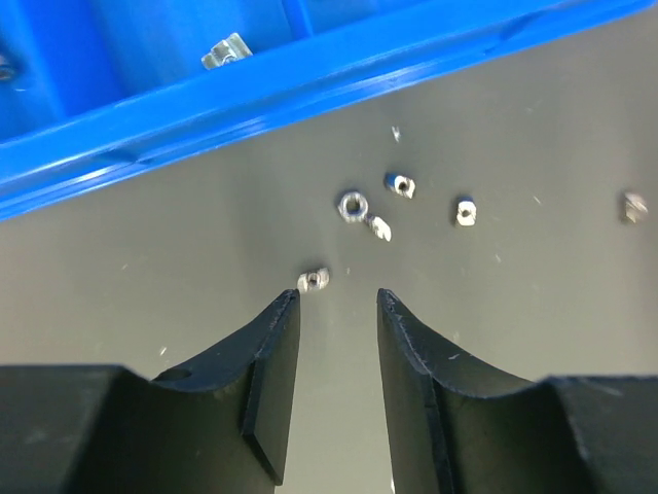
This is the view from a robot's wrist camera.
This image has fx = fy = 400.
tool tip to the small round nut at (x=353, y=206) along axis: 6 centimetres.
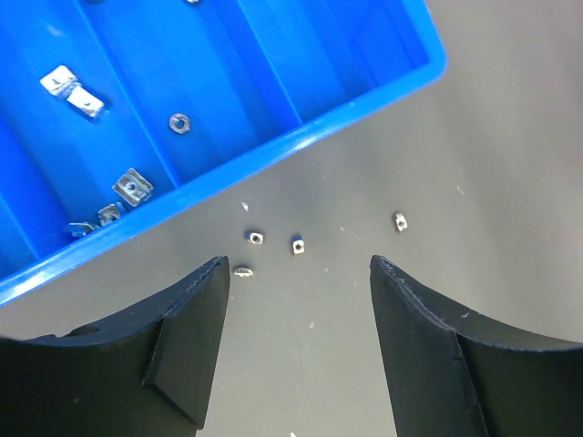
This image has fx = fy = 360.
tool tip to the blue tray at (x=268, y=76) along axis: 13 centimetres.
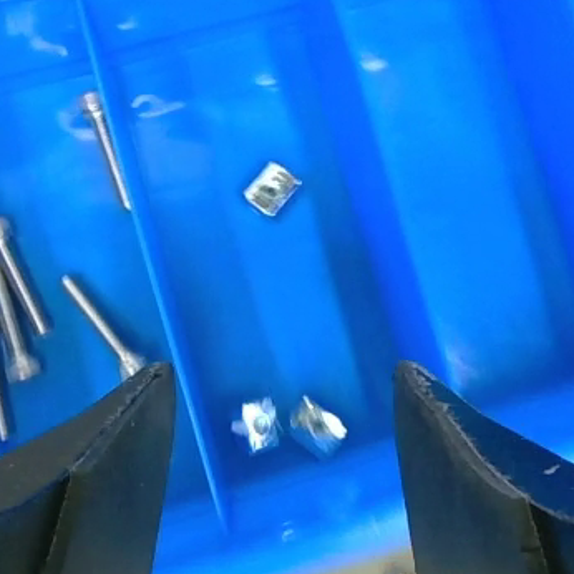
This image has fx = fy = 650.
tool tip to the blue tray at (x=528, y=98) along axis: 15 centimetres.
